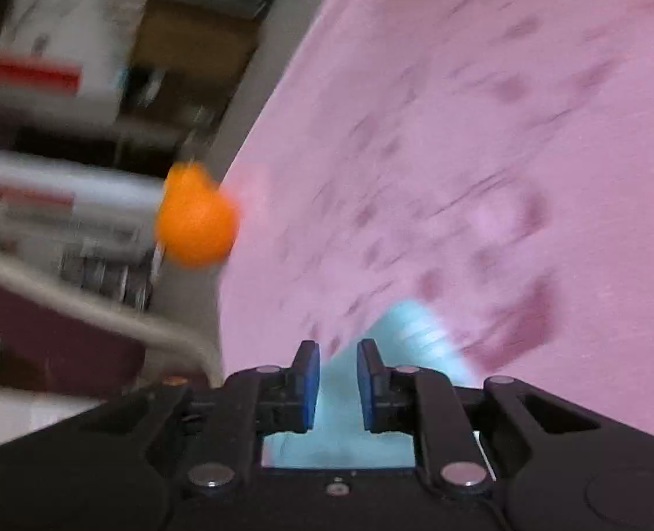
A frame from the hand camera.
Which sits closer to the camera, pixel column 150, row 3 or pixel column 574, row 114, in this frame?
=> pixel column 574, row 114
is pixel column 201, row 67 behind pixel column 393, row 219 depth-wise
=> Yes.
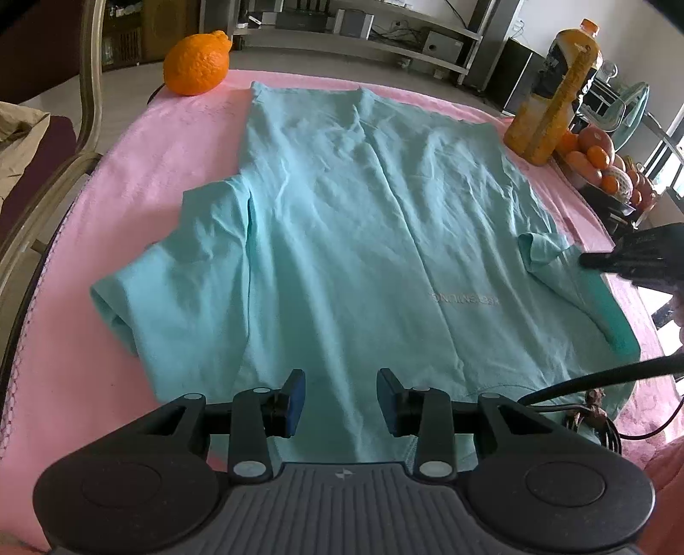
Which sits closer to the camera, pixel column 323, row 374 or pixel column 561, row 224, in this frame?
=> pixel column 323, row 374
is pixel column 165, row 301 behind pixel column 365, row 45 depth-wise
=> No.
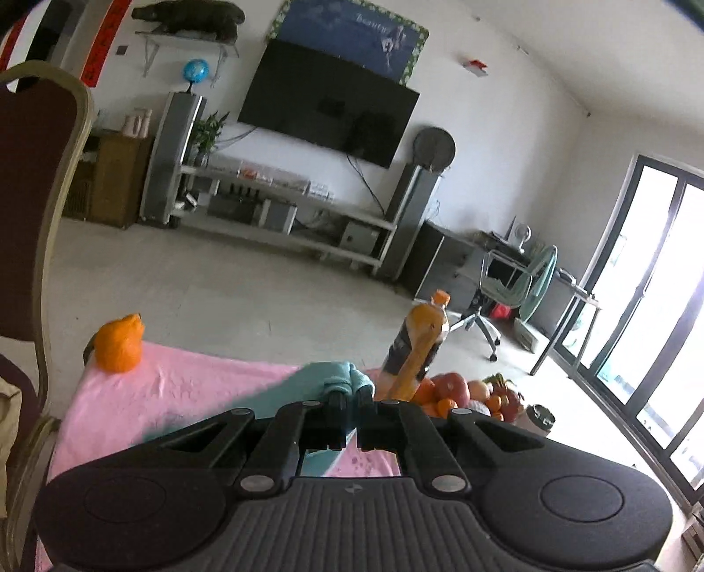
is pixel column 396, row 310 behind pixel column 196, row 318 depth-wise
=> Yes.
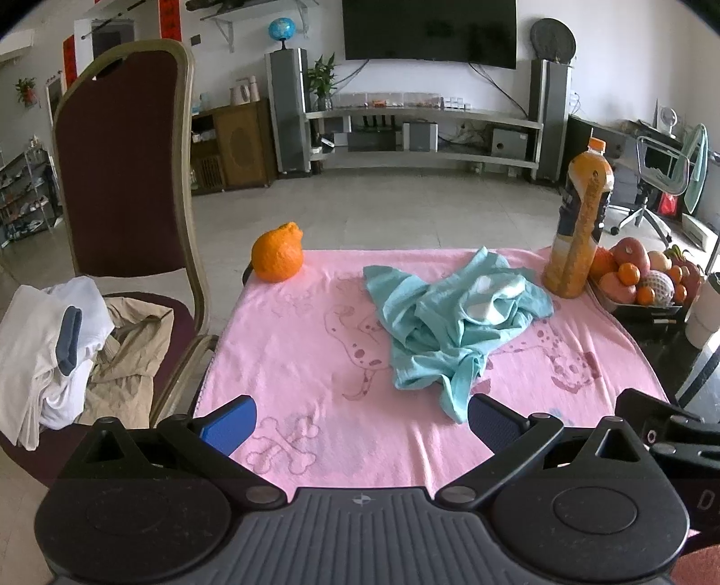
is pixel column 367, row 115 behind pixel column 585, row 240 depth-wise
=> Yes.
